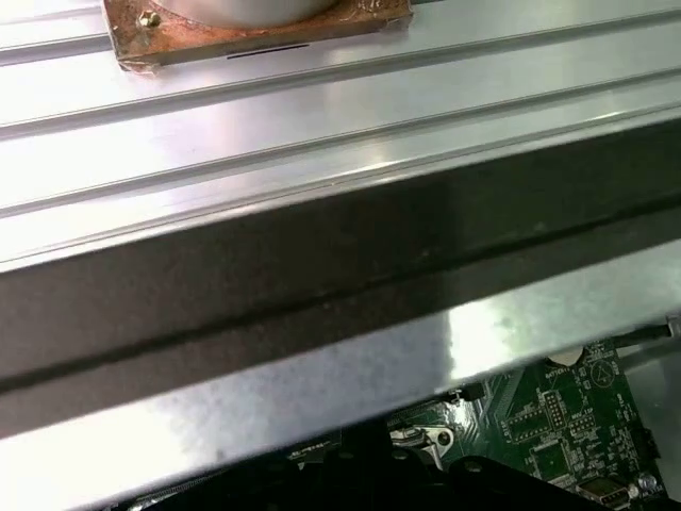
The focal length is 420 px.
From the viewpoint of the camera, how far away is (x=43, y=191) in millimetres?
193

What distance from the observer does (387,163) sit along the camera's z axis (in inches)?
8.63

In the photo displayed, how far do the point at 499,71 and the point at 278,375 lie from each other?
0.839 ft

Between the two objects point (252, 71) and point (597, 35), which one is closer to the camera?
point (252, 71)

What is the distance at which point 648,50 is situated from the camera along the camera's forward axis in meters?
0.257

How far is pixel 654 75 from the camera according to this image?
255 millimetres

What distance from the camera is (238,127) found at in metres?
0.212

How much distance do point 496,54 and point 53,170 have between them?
0.790ft

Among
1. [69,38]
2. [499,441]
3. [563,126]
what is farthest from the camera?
[563,126]

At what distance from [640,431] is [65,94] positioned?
316 mm

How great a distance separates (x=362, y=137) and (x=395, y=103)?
28mm

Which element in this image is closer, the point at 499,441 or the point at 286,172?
the point at 499,441

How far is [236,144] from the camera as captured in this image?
210 mm

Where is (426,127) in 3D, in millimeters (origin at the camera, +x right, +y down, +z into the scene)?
(47, -71, 226)

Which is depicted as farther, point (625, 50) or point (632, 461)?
point (625, 50)

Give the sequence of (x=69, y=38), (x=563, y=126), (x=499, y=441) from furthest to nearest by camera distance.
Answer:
1. (x=563, y=126)
2. (x=69, y=38)
3. (x=499, y=441)

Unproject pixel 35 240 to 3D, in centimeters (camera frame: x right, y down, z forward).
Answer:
(-13.7, -0.9, 18.9)

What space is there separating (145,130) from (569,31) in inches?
9.78

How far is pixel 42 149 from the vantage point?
196 mm

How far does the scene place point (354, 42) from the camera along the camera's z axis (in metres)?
0.230

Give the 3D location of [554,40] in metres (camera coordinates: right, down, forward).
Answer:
(0.128, -0.130, 0.248)

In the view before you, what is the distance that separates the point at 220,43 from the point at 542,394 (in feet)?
0.754

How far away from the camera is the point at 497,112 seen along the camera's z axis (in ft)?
0.767
